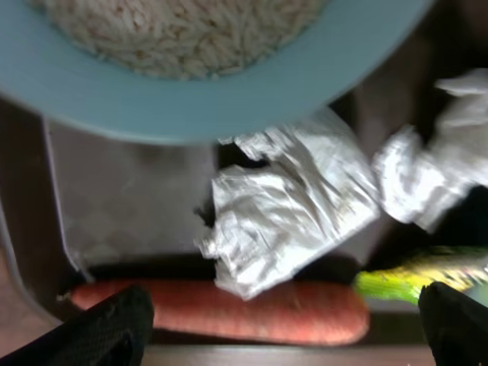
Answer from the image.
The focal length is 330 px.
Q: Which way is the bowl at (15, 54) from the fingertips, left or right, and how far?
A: left: 56mm
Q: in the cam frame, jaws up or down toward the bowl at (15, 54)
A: up
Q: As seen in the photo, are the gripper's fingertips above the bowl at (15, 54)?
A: no
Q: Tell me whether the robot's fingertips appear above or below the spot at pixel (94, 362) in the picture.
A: above
